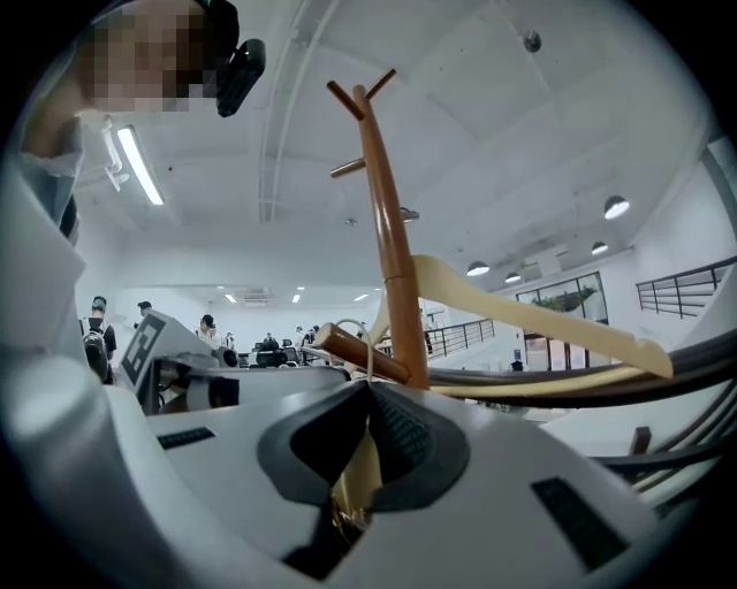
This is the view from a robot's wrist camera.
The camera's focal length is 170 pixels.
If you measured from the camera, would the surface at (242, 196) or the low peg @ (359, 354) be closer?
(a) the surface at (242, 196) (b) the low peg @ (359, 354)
b
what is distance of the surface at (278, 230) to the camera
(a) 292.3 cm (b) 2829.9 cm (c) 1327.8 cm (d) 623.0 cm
a
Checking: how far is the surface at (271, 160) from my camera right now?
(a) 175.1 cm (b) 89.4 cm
a
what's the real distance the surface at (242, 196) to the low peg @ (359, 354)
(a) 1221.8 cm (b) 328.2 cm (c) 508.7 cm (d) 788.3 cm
b
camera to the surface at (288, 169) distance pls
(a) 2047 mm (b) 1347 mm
a
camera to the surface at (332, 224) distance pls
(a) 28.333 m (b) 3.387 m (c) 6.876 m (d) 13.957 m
b
